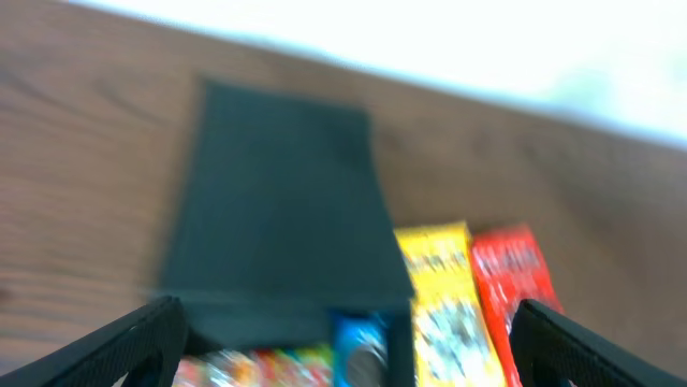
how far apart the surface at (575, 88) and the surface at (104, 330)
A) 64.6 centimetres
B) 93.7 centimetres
A

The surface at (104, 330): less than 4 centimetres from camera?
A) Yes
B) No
B

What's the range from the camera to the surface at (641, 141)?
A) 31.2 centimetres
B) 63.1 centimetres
B

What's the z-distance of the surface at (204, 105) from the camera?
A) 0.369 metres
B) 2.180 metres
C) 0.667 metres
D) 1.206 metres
A

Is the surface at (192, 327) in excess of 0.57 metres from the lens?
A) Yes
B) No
B

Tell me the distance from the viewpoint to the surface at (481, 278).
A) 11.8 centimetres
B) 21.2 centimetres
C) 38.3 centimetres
C

